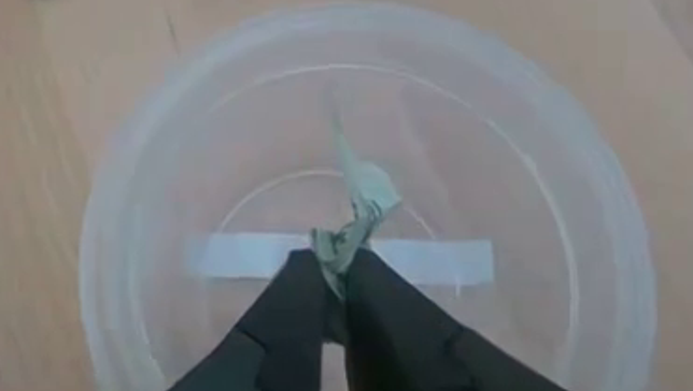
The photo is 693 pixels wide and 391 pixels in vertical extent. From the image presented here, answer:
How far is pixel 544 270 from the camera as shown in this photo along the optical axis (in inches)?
6.76

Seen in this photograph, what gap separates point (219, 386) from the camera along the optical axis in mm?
60

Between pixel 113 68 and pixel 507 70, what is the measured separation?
0.353ft

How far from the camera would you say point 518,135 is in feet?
0.449

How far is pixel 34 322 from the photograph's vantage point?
144 millimetres

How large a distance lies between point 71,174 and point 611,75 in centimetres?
16.4

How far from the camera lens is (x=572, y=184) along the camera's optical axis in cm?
13.2

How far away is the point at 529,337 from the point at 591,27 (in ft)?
0.332

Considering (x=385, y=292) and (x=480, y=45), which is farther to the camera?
(x=480, y=45)

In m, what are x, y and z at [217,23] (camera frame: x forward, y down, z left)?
(0.178, -0.052, 0.039)

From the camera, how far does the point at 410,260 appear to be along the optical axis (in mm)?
165

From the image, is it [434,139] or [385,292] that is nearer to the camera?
[385,292]

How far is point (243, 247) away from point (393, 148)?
0.051 metres

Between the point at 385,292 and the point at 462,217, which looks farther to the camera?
the point at 462,217

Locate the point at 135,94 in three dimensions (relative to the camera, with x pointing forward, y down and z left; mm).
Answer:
(167, -29, 61)

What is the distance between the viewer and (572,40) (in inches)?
7.81

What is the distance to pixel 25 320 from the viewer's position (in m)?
0.144

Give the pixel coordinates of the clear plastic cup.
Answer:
(137,225)
